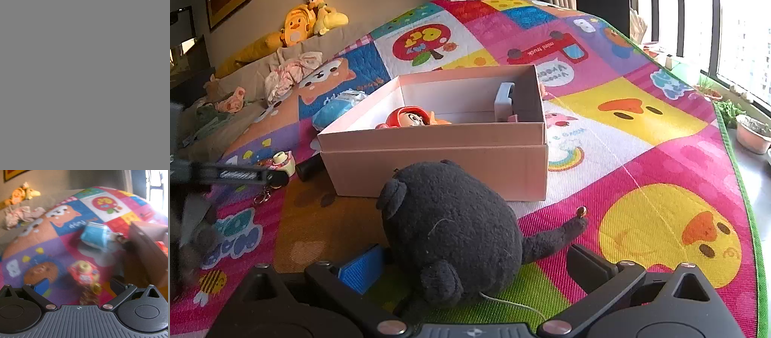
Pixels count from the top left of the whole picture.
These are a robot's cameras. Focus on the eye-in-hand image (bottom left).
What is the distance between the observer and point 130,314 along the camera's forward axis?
4.8 centimetres

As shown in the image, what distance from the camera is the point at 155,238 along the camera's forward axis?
0.28 meters

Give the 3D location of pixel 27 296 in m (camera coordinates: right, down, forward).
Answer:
(-0.053, 0.040, 0.073)

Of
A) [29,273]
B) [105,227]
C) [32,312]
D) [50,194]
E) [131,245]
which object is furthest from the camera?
[50,194]

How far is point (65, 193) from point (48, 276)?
109.6cm

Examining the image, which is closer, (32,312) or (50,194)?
(32,312)

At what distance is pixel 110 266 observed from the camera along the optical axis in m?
0.20

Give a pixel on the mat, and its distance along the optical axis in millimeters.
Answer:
(48,247), 252 millimeters

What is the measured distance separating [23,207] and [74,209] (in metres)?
0.91

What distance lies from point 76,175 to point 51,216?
1.11m

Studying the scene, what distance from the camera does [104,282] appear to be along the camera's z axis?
0.557ft

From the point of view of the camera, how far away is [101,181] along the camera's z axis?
1.01m

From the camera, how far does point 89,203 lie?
41.7 cm

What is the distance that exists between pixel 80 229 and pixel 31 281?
0.723ft

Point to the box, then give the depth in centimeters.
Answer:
(156, 252), 14.2 centimeters

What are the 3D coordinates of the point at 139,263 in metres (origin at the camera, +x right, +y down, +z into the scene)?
(0.131, 0.021, 0.201)

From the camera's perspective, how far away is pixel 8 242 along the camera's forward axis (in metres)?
0.60

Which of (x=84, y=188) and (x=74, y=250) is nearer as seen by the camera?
(x=74, y=250)

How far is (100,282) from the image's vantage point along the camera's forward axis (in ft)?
0.56
